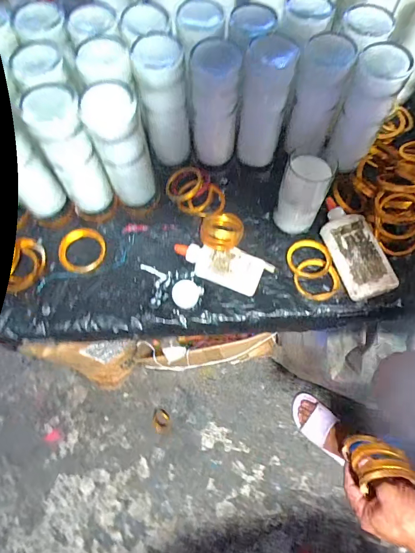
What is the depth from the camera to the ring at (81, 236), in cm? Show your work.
Edges: (58, 251), (106, 250)
Real size across the line of sight ≈ 7.7 cm
Size in the image = √((106 − 58)² + (251 − 250)²) = 48 px
Focal length ≈ 350 px
Depth = focal length × real size / size in the image = 350 × 7.7 / 48 = 56.1 cm
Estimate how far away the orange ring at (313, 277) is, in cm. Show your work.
Edges: (293, 281), (340, 281)
Real size across the line of sight ≈ 7.3 cm
Size in the image = 340 − 293 = 47 px
Depth = focal length × real size / size in the image = 350 × 7.3 / 47 = 54.4 cm
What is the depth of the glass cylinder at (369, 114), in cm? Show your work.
Edges: (395, 43), (333, 168)
Real size across the line of sight ≈ 21.5 cm
Size in the image = √((395 − 333)² + (168 − 43)²) = 140 px
Depth = focal length × real size / size in the image = 350 × 21.5 / 140 = 53.8 cm
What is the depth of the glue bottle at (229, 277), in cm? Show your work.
Edges: (174, 246), (260, 280)
Real size across the line of sight ≈ 14.4 cm
Size in the image = √((260 − 174)² + (280 − 246)²) = 92 px
Depth = focal length × real size / size in the image = 350 × 14.4 / 92 = 54.8 cm
